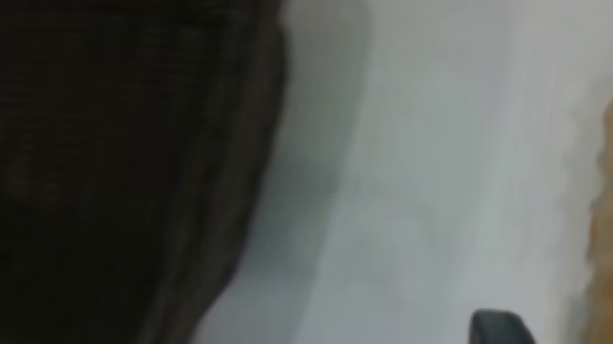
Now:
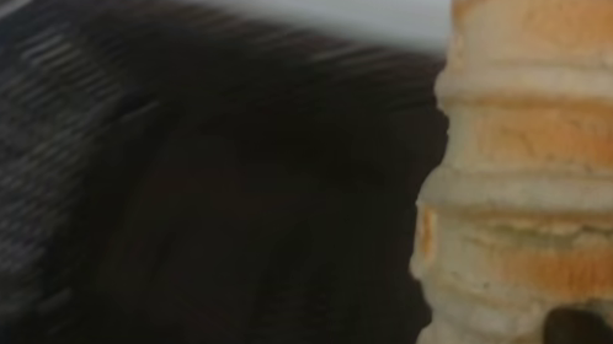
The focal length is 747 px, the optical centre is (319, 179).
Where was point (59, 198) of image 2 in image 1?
out of view
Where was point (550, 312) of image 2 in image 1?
moved
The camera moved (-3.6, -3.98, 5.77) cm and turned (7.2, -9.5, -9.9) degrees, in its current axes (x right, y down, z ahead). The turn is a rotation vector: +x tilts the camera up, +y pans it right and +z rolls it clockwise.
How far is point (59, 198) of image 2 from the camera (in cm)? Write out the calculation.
Match in image 1: out of view, so can't triangulate
Estimated depth ≈ 40.4 cm
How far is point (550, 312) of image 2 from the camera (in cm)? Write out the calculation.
Match in image 1: it moved, so can't triangulate
Estimated depth ≈ 12.5 cm
